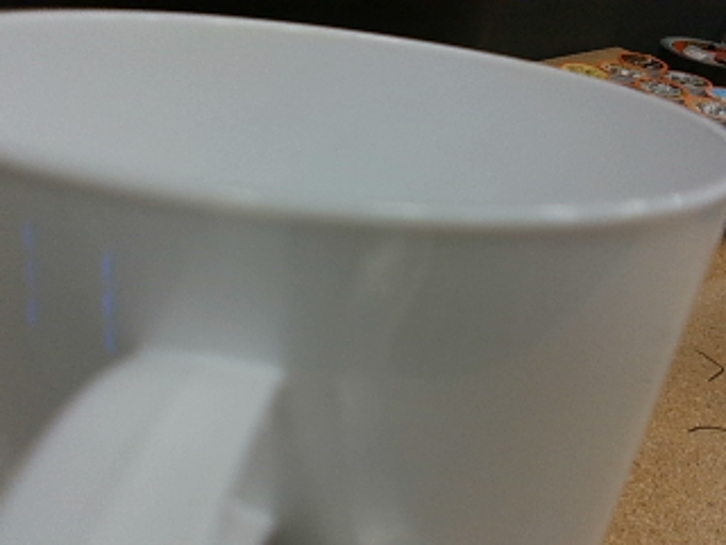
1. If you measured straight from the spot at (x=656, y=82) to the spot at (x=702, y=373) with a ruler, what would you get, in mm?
approximately 370 mm
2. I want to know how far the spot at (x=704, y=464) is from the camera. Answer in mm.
approximately 323 mm
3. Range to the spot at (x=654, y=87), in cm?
approximately 64 cm
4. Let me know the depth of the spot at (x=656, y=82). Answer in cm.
approximately 66 cm
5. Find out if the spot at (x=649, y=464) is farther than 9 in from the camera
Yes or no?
yes
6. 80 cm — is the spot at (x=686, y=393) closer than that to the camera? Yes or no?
yes
